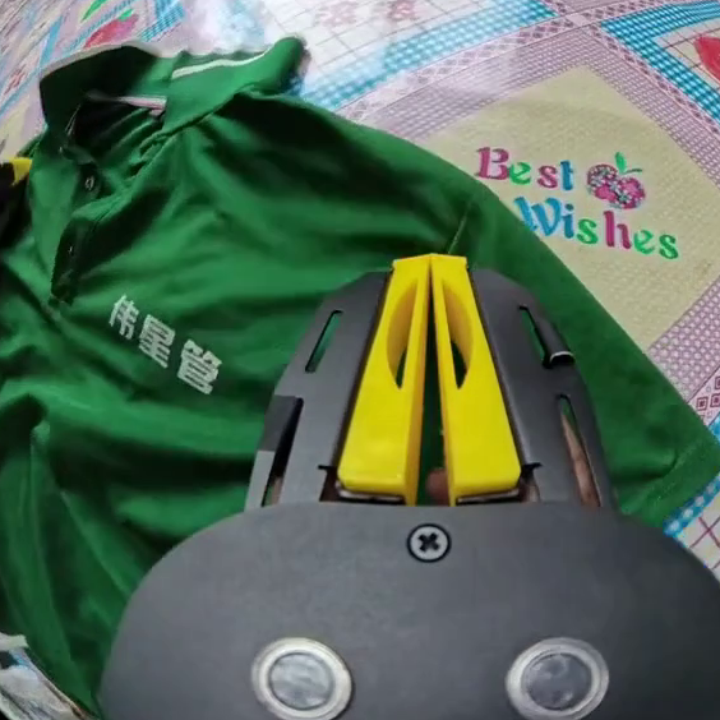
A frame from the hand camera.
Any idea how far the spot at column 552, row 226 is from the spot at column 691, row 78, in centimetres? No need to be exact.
23 cm
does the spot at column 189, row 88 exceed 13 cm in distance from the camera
Yes
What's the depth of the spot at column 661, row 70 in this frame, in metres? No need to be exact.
0.16 m
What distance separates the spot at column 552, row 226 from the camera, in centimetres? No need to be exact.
18 cm
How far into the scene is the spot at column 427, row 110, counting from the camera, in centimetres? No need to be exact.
20 cm
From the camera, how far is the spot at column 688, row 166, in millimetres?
151 mm
